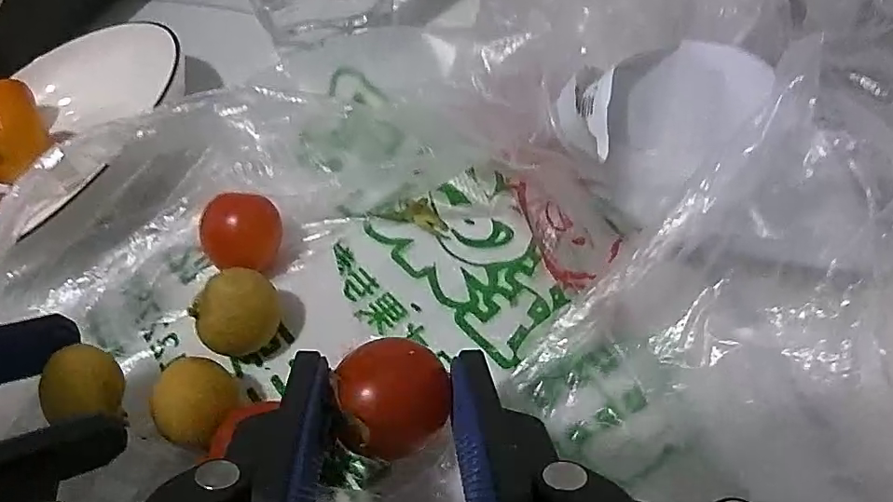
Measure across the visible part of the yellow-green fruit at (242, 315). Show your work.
Actual size ≈ 2.4 cm
Edges: (202, 291), (275, 335)
Size in the image = √((275 − 202)² + (335 − 291)²) = 85 px
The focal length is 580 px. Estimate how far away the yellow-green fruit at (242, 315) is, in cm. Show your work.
Depth = focal length × actual size ÷ size in the image = 580 × 2.4 ÷ 85 = 16.4 cm
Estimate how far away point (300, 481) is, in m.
0.08
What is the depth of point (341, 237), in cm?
19.1
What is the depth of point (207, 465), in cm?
7.9
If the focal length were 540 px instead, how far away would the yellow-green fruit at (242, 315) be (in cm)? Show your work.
Depth = focal length × actual size ÷ size in the image = 540 × 2.4 ÷ 85 = 15.2 cm
